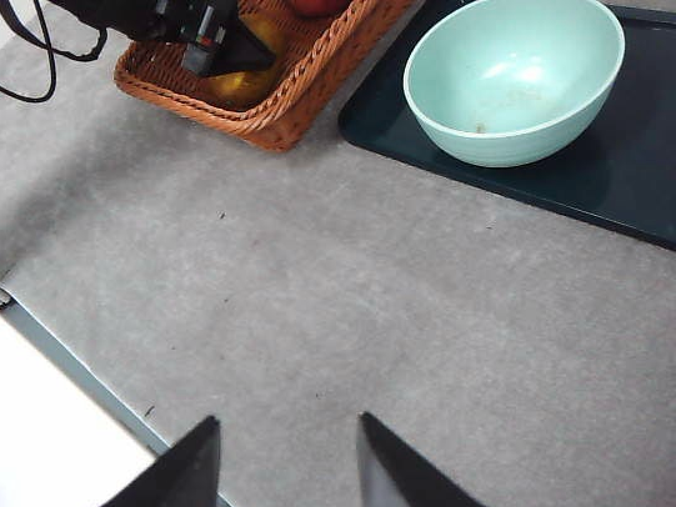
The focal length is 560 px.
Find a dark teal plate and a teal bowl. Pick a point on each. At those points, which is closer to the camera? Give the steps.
Dark teal plate: at (614, 180), depth ≈ 32.9 cm
Teal bowl: at (507, 80), depth ≈ 38.5 cm
Depths: 32.9 < 38.5
Answer: dark teal plate
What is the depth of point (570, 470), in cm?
27.2
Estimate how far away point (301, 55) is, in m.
0.483
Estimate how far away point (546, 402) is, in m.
0.290
